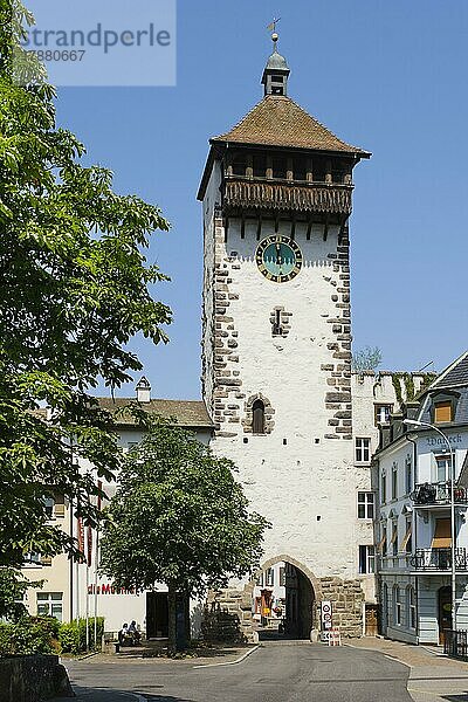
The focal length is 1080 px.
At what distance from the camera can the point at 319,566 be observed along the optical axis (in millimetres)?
50062

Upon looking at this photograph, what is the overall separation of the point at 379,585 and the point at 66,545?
3760cm

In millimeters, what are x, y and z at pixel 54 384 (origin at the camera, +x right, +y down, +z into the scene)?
(-2669, 496, 16078)

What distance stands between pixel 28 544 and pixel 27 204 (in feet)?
18.2

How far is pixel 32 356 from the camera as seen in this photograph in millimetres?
17297

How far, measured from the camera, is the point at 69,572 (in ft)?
160

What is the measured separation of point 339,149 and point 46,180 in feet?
120

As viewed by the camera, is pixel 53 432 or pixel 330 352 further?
pixel 330 352

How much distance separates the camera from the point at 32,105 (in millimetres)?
17422

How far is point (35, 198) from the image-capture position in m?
16.8

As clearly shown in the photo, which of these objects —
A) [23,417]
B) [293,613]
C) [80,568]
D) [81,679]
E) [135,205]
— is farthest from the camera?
[293,613]

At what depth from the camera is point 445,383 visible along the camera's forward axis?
49438mm

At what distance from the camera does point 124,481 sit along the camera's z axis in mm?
42438

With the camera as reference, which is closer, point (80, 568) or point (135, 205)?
point (135, 205)

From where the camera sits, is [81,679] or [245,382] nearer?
[81,679]

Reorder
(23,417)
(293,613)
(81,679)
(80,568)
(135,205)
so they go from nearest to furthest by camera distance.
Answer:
1. (23,417)
2. (135,205)
3. (81,679)
4. (80,568)
5. (293,613)

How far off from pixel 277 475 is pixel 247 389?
4.29 metres

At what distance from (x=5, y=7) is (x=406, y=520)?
36395 mm

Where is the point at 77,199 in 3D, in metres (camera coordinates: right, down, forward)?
(-2.69, -2.61, 18.62)

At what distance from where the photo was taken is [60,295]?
1750 centimetres

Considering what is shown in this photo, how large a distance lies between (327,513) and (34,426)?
117 ft

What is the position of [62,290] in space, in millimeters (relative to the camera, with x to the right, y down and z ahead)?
(-2753, -968, 17375)

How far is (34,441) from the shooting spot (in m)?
16.3
